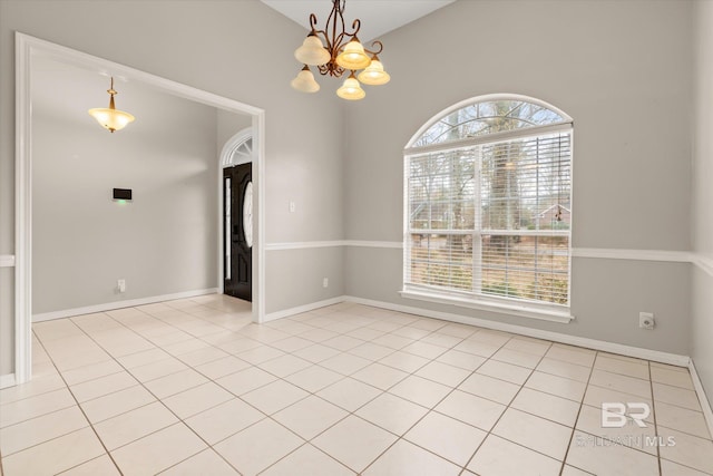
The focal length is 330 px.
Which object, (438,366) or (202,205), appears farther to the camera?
(202,205)

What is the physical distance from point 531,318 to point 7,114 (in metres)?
4.63

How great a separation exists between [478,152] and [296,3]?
272cm

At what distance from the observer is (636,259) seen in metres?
2.81

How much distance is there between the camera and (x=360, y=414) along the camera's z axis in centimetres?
202

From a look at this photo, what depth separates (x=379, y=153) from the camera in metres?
4.57

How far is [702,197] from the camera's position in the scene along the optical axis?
2160 millimetres

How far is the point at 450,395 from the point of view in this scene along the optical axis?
7.38ft

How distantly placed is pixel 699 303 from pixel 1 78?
16.4ft

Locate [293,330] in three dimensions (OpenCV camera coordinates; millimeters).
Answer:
(-693, 1018, 3658)

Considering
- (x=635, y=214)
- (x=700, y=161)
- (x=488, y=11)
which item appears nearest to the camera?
(x=700, y=161)

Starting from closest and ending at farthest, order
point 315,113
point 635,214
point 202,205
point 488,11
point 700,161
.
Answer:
point 700,161
point 635,214
point 488,11
point 315,113
point 202,205

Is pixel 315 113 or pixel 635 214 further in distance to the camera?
pixel 315 113

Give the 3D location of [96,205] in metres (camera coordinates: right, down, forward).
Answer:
(-3.47, -0.43, 4.44)

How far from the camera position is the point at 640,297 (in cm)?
281

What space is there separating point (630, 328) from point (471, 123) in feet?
8.24

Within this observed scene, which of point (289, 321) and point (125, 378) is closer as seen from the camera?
point (125, 378)

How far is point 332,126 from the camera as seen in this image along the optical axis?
4.78 m

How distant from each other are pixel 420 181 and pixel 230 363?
2.97 meters

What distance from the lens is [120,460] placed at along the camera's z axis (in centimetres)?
161

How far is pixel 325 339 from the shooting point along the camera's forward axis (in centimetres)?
336

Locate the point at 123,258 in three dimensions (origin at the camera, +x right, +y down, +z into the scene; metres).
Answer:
(-3.28, 0.28, 4.68)

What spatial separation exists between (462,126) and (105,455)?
13.4 feet
